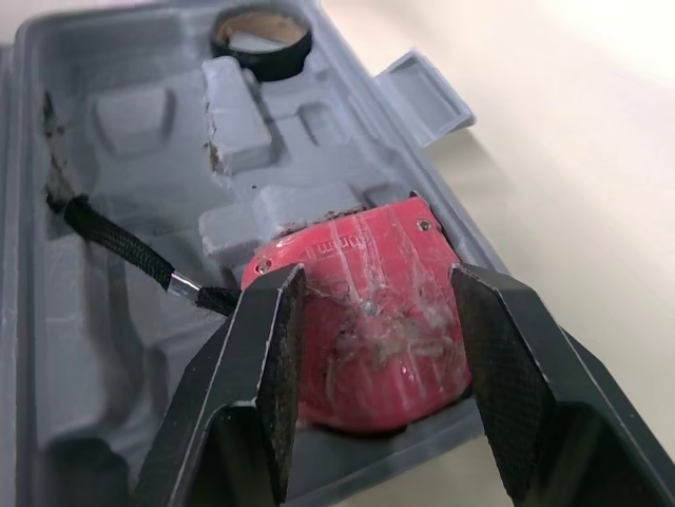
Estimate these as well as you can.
The actual distance between the point at (434, 207) and the red tape measure near (369, 348) is close to 5.3 centimeters.
Depth comparison of the red tape measure near (369, 348) and the point at (521, 456): the farther is the red tape measure near (369, 348).
Of the point at (446, 297) and the point at (434, 207), the more remote from the camera is the point at (434, 207).
Taking depth into account, the point at (79, 83) and the point at (324, 369) are 14.8 centimeters apart.
The picture puts the point at (102, 120) at a depth of 14.9 centimeters.
The point at (446, 297) and the point at (521, 456) are 4.7 centimeters apart.
From the viewpoint, the point at (264, 239) is farther than the point at (324, 369) by approximately 2.7 centimeters.
From the viewpoint of this photo, the point at (79, 83) is 15.9 centimeters away.
